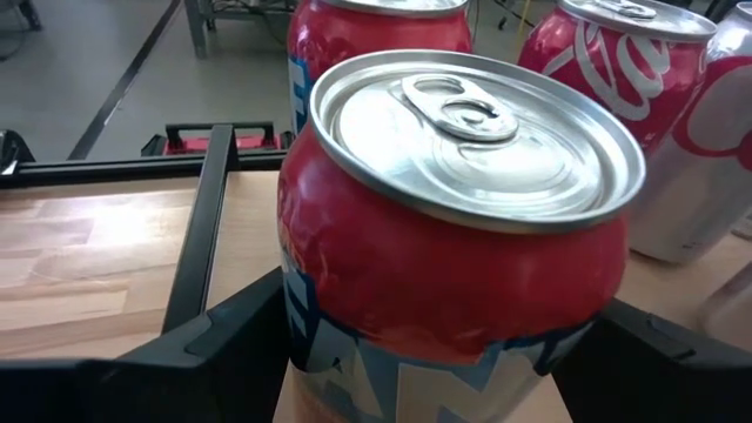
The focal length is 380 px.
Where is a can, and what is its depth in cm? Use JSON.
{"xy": [463, 172], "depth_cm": 6.1}
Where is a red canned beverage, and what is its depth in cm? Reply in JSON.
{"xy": [346, 19], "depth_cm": 14.4}
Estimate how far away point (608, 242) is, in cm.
6.3
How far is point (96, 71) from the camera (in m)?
2.549
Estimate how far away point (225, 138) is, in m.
0.213
